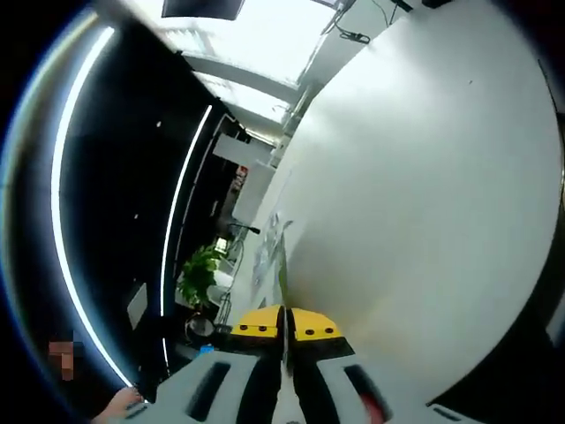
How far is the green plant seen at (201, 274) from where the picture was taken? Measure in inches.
34.5
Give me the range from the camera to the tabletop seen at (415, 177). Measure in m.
0.095
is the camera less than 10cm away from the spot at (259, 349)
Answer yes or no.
Yes.
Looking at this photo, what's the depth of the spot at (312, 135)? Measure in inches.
18.0
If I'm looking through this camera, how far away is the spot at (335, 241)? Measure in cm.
16.0
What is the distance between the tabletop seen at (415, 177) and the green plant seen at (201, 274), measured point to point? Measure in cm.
101.3
